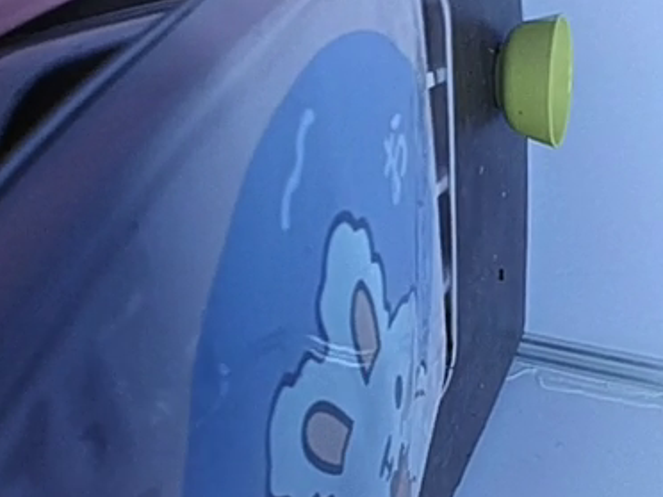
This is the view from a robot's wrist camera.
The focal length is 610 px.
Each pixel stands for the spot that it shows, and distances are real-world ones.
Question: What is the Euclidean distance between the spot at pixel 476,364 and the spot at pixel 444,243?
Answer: Approx. 7.7 in.

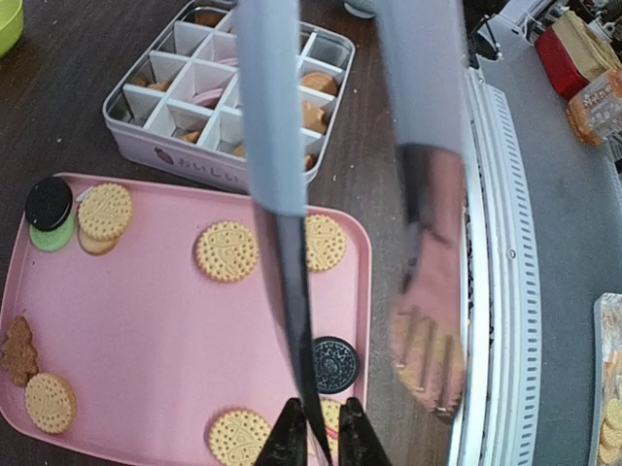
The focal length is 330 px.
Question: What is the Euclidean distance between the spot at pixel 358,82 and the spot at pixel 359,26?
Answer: Approx. 4.8 in.

